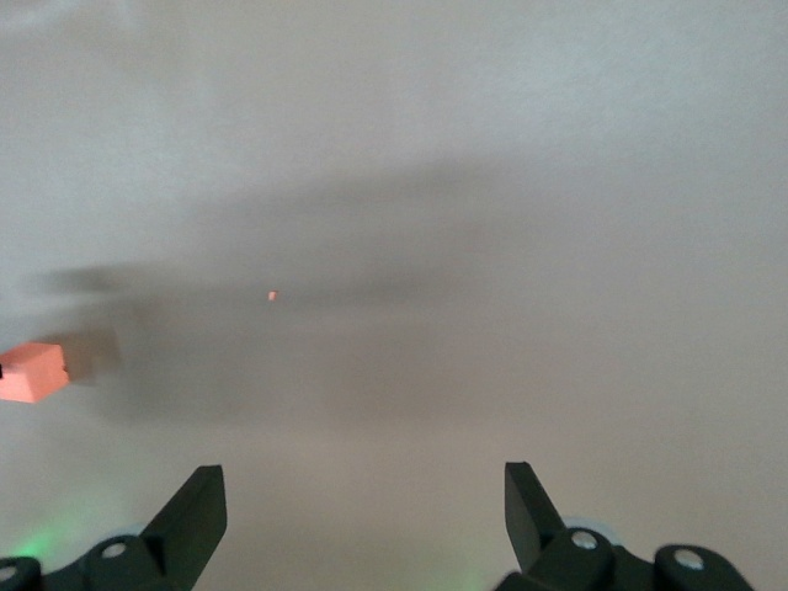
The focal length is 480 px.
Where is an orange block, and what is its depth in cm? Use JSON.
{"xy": [33, 372], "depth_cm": 65.6}
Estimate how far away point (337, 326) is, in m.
0.592
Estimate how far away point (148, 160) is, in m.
0.575
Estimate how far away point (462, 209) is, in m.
0.512
